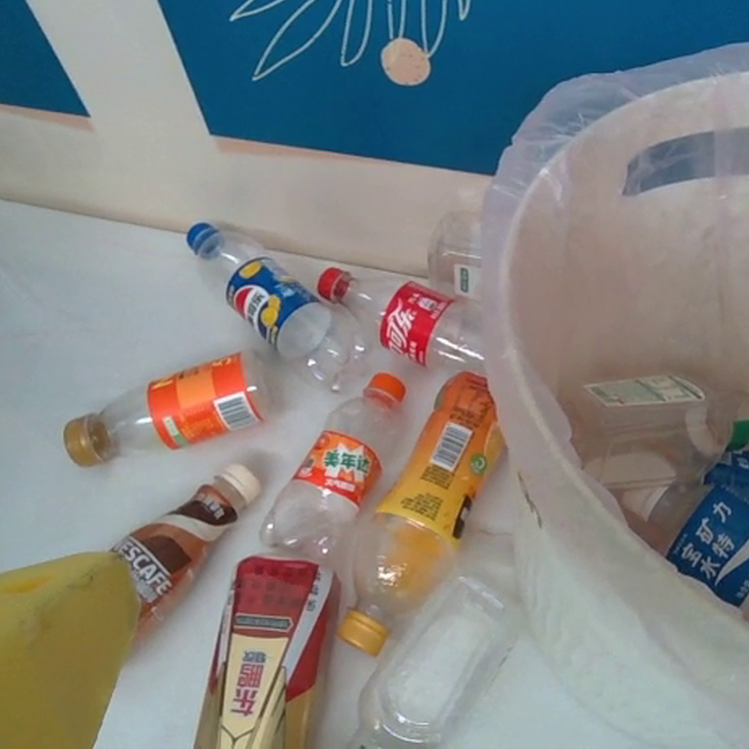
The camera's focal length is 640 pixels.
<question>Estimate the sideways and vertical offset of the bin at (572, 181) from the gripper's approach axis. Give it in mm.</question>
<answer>The alignment correction needed for the bin at (572, 181) in gripper coordinates is 51 mm to the right and 20 mm up.</answer>
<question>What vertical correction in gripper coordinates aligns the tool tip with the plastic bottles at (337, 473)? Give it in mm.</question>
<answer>The TCP, moving up or down in the gripper's frame to center on the plastic bottles at (337, 473), needs to go 197 mm down.</answer>
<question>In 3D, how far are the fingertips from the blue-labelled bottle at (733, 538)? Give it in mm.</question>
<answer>Roughly 315 mm.</answer>
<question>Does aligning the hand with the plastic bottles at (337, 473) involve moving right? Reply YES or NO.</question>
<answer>NO</answer>
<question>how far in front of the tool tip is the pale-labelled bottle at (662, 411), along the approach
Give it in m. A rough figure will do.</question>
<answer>About 0.25 m, forward only.</answer>
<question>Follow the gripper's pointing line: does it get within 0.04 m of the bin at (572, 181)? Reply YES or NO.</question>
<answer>NO</answer>
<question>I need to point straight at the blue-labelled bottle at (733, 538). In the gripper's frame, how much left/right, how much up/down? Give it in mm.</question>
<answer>To center the blue-labelled bottle at (733, 538) on the tool axis, the gripper moves 161 mm to the right and 177 mm down.</answer>
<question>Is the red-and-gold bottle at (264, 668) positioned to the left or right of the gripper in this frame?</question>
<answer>Pretty sure it's left.</answer>
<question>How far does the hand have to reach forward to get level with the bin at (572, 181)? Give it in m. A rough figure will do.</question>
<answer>Around 0.20 m to go.</answer>
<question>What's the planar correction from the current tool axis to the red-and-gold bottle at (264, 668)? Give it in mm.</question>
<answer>In the gripper's own frame, pointing the fingers straight at the red-and-gold bottle at (264, 668) calls for a shift of 104 mm to the left and 251 mm down.</answer>
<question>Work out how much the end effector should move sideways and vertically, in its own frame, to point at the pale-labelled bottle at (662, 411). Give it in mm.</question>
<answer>Go 127 mm to the right and 123 mm down.</answer>
